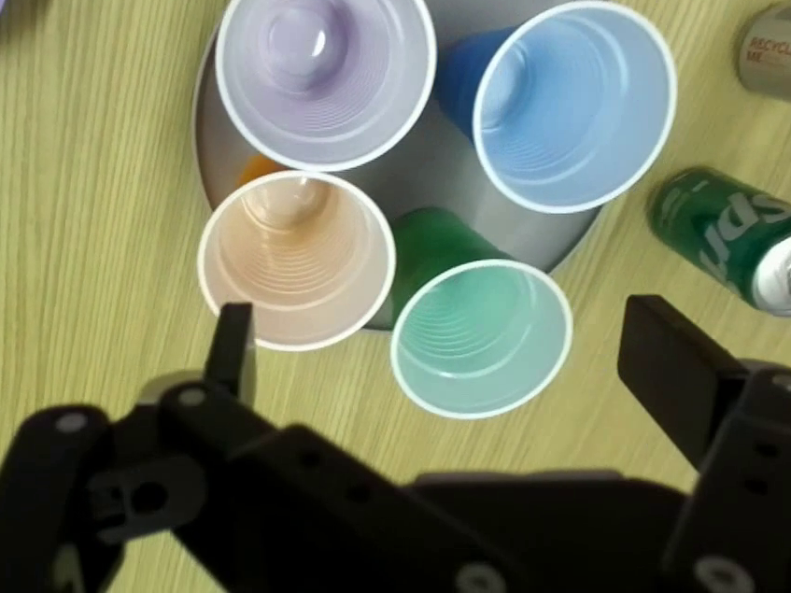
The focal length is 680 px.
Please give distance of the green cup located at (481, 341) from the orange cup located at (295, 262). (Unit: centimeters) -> My estimate is 11.6 centimeters.
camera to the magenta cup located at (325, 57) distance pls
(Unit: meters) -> The magenta cup located at (325, 57) sits about 0.397 meters away.
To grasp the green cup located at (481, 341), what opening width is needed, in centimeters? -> My estimate is 8.6 centimeters.
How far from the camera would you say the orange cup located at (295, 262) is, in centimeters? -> Approximately 39.6 centimeters.
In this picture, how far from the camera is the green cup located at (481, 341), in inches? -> 15.5 inches from the camera.
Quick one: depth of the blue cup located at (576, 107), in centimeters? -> I'd say 36.7 centimeters.
